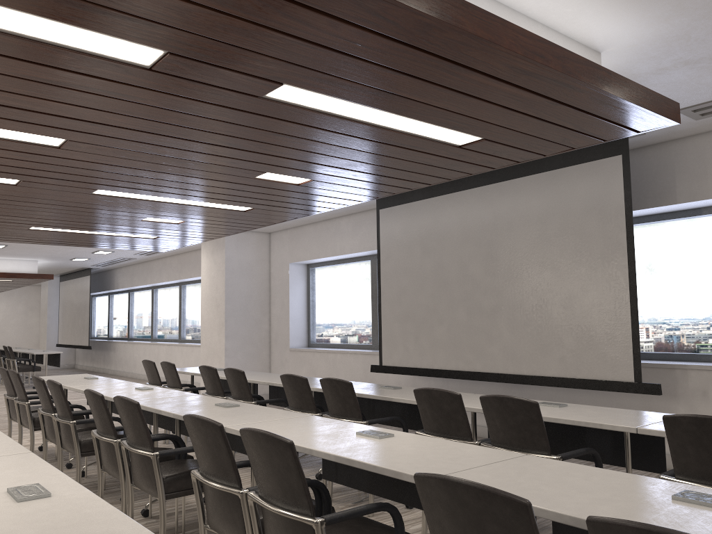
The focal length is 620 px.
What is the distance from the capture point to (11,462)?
252 cm

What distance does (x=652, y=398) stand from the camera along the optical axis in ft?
18.4

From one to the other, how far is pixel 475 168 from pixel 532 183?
5.18ft

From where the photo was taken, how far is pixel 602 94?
3.12m

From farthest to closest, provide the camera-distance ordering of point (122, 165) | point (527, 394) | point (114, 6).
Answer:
point (527, 394), point (122, 165), point (114, 6)

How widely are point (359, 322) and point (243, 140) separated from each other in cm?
600

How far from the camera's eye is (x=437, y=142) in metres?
3.93

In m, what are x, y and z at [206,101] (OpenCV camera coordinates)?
(-0.76, -0.84, 3.13)

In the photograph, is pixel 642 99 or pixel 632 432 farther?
pixel 642 99

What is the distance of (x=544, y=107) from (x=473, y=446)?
182 centimetres

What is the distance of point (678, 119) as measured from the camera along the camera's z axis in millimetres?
3605

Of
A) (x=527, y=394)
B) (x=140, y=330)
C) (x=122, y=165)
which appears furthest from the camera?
(x=140, y=330)

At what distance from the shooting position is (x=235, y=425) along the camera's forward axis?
335 cm

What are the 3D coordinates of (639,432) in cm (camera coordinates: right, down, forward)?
(142, 83, 309)

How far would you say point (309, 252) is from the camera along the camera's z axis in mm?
9930

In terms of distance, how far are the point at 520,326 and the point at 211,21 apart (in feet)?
14.8

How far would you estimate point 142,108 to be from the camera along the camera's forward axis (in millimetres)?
3223

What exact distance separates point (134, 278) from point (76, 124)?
1330cm

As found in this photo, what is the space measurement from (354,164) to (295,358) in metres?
6.18

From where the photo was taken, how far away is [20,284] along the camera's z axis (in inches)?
644

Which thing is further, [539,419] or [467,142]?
[467,142]

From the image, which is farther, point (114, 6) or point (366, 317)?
point (366, 317)

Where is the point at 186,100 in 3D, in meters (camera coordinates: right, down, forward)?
(-0.86, -0.84, 3.12)
